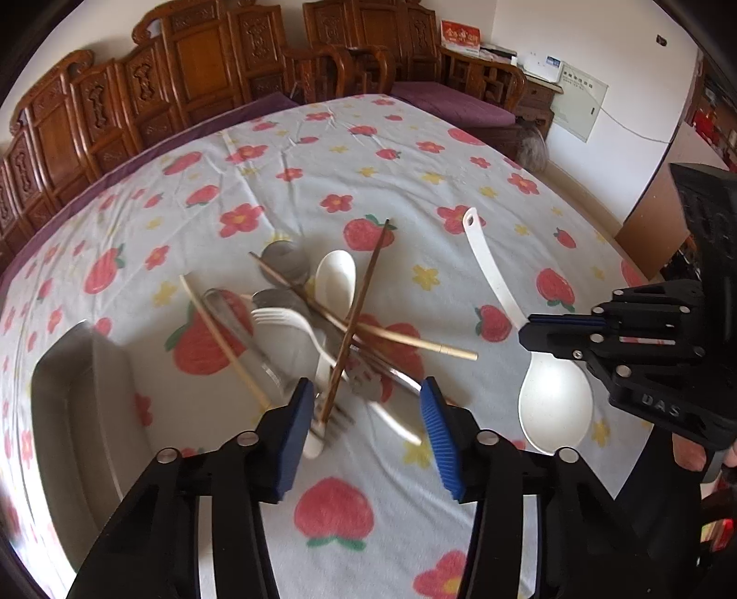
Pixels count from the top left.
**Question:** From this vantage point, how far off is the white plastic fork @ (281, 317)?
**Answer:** ~20.9 cm

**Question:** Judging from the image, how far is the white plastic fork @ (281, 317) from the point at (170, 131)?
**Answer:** ~115.1 cm

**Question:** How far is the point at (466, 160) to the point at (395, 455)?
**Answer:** ~40.5 cm

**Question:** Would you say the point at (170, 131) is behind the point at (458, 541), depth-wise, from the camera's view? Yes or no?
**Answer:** yes

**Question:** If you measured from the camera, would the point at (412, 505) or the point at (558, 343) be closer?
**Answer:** the point at (558, 343)

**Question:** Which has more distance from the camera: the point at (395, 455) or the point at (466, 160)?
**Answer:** the point at (466, 160)

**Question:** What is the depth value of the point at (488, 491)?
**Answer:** ~5.6 cm

